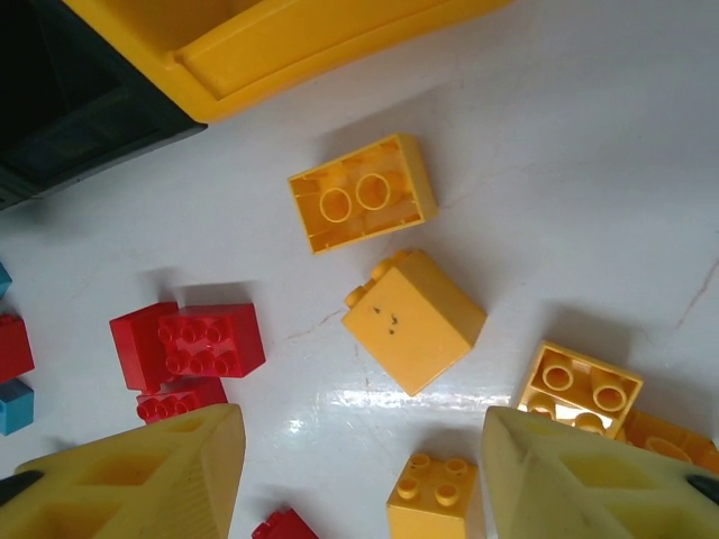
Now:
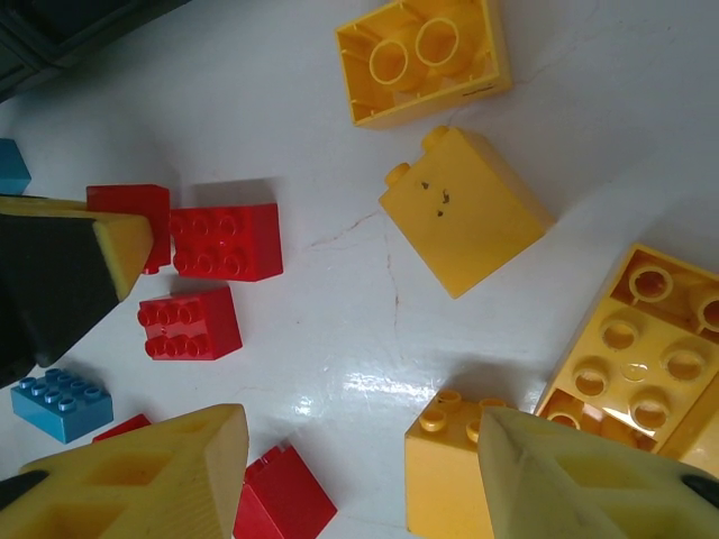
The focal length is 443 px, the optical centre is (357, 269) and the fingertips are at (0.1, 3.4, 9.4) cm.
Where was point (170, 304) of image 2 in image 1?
[167, 398]
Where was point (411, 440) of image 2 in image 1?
[392, 508]
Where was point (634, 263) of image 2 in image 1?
[544, 359]
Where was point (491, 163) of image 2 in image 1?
[427, 289]
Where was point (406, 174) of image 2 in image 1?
[361, 300]
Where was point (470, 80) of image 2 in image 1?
[402, 223]
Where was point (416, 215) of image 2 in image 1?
[372, 332]
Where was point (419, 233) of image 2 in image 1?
[376, 346]
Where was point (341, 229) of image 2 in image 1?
[313, 324]
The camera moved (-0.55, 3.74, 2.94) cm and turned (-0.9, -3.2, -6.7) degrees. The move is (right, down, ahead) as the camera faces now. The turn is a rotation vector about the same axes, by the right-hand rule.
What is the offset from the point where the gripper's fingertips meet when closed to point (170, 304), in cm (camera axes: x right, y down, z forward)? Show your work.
Same point in image 1: (167, 398)
Lens distortion: small
Corrected for the turn = (167, 398) rotated by (0.9, 3.2, 6.7) degrees = (183, 367)
Parallax in y = 367 - 304 = 63 px
Pixels from centre = 367 - 269 = 98 px
Depth = (focal length × move down - pixels from centre × move ahead) / parallax = (443 × 3.74 - 98 × 2.94) / 63 = (1656.82 - 288.12) / 63 = 1368.7 / 63 = 21.7 cm
Right of the camera = (x - centre x) × depth / focal length = (170 - 357) × 21.7 / 443 = -9.2 cm
Down from the camera = (y - centre y) × depth / focal length = (304 - 269) × 21.7 / 443 = 1.7 cm
From the fingertips = (right, down, depth) - fingertips = (-9.2, 1.7, 21.7) - (0.1, 3.4, 9.4) = (-9.3, -1.7, 12.3) cm
Would the fingertips close on that exact spot? no
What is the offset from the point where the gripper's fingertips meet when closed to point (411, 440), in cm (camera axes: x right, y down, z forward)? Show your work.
Same point in image 1: (392, 508)
Lens distortion: small
Corrected for the turn = (392, 508) rotated by (0.9, 3.2, 6.7) degrees = (389, 504)
Parallax in y = 504 - 440 = 64 px
Pixels from centre = 504 - 269 = 235 px
Depth = (focal length × move down - pixels from centre × move ahead) / parallax = (443 × 3.74 - 235 × 2.94) / 64 = (1656.82 - 690.9) / 64 = 965.92 / 64 = 15.1 cm
Right of the camera = (x - centre x) × depth / focal length = (411 - 357) × 15.1 / 443 = 1.8 cm
Down from the camera = (y - centre y) × depth / focal length = (440 - 269) × 15.1 / 443 = 5.8 cm
From the fingertips = (right, down, depth) - fingertips = (1.8, 5.8, 15.1) - (0.1, 3.4, 9.4) = (1.7, 2.4, 5.7) cm
Would the fingertips close on that exact spot? no
